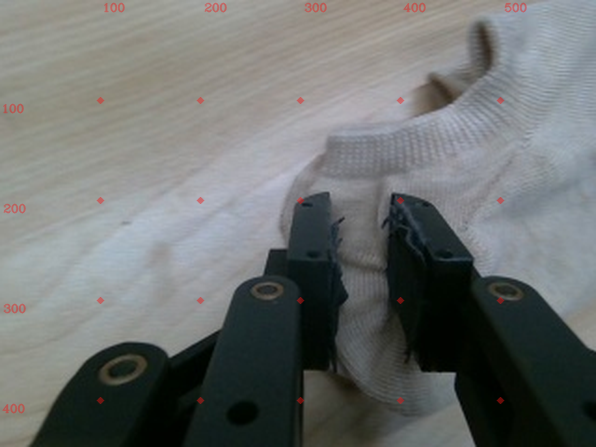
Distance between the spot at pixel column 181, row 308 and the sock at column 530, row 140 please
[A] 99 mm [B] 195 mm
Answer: [A]
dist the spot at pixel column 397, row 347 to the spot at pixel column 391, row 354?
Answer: 2 mm
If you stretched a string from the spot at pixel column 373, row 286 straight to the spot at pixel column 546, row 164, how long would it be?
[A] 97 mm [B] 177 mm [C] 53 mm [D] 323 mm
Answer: [C]
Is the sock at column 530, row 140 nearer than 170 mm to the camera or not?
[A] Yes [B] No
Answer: [A]
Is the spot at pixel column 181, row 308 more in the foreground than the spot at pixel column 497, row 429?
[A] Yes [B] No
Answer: [B]
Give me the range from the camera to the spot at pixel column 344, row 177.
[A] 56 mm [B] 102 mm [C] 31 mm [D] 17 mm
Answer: [B]
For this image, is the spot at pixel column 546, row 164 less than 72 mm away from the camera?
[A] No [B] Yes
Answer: [A]
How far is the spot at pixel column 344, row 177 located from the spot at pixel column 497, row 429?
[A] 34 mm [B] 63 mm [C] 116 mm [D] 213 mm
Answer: [B]
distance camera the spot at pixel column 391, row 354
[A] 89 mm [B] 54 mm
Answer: [A]
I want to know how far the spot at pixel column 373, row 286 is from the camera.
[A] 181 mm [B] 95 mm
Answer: [B]
